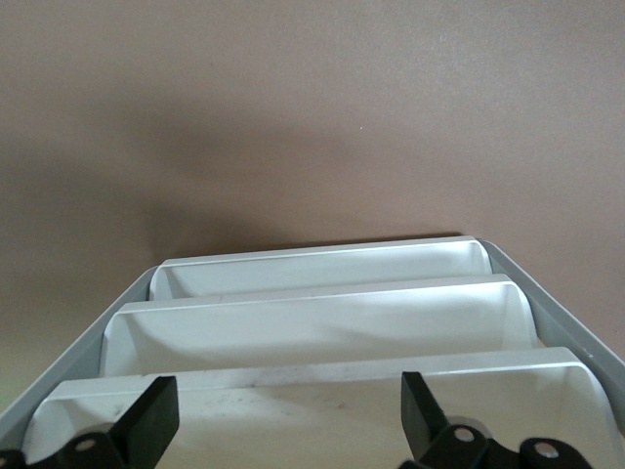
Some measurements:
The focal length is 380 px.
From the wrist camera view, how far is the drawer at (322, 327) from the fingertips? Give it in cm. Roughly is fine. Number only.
8
